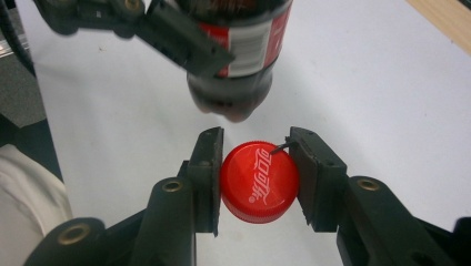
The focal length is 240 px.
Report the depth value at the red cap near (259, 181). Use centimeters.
roughly 7.5 centimeters

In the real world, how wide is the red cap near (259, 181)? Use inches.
roughly 1.0 inches

